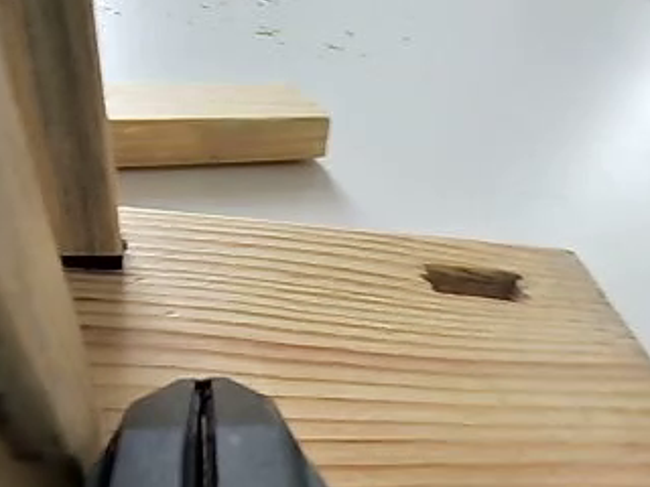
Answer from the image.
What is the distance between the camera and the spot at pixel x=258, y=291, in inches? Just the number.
6.7

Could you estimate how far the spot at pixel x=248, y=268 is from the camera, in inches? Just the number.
6.9

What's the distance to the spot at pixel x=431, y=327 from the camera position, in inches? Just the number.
7.0

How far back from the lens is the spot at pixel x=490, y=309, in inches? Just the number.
7.6

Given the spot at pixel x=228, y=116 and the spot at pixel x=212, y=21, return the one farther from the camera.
spot at pixel x=212, y=21

